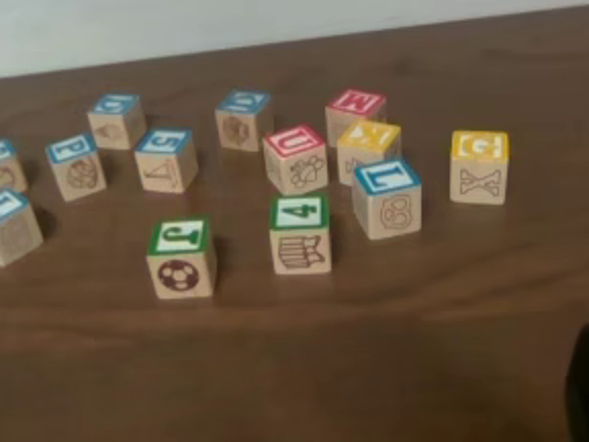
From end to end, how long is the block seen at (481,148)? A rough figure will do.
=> 4 centimeters.
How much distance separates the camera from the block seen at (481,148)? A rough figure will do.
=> 37 centimeters.
